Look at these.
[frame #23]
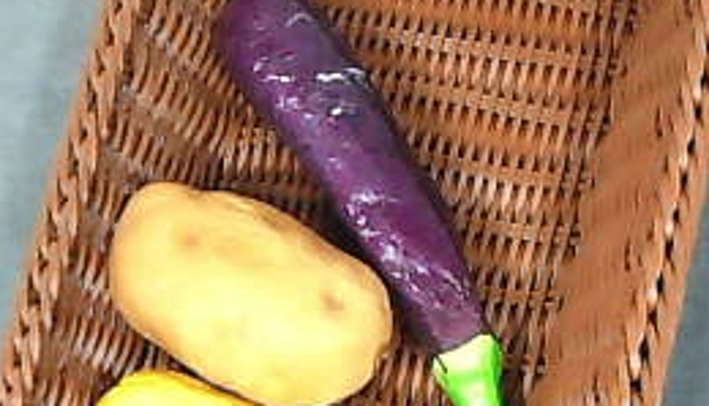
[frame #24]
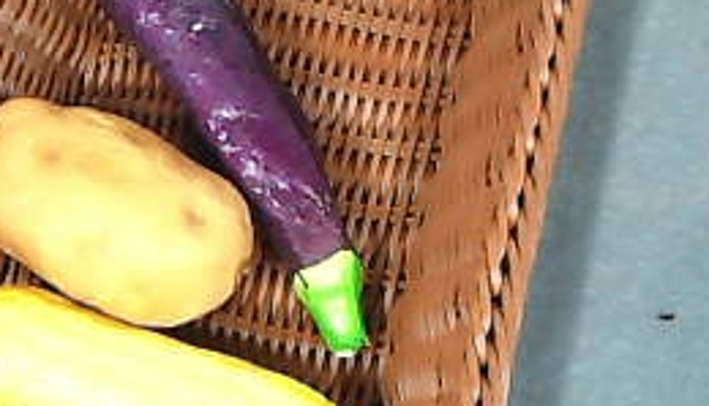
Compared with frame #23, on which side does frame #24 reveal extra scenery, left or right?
right
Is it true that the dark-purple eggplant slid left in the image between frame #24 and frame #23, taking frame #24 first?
no
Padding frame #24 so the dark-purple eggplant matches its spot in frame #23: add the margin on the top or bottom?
top
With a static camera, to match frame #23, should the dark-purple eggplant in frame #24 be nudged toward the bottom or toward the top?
toward the bottom
